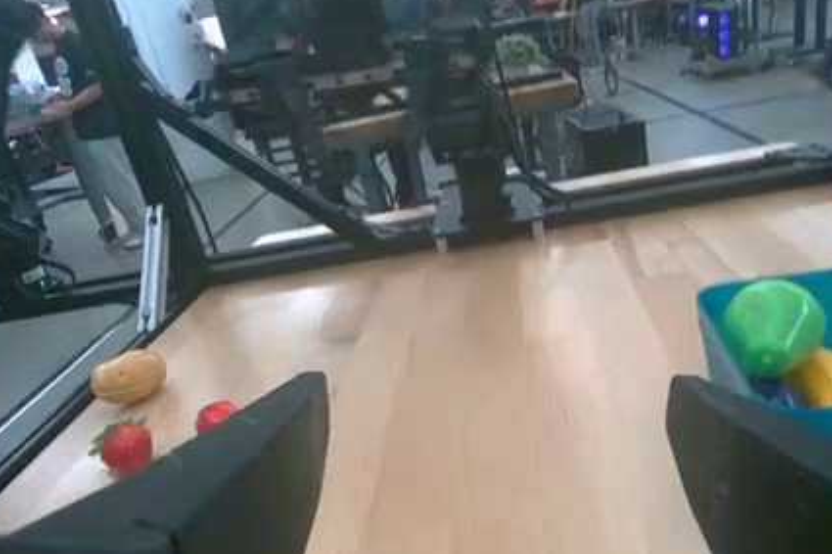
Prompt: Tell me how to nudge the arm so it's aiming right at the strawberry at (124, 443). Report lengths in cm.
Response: left by 22.6 and down by 17.8

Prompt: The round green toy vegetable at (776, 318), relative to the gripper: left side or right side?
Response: right

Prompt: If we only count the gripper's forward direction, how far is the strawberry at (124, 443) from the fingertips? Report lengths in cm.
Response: 26.6

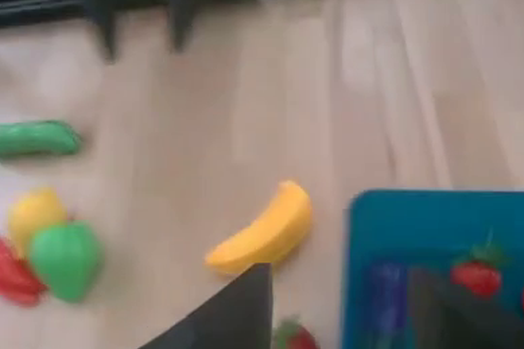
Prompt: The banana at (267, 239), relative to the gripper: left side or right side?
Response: left

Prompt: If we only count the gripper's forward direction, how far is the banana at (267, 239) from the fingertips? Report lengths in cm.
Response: 20.2

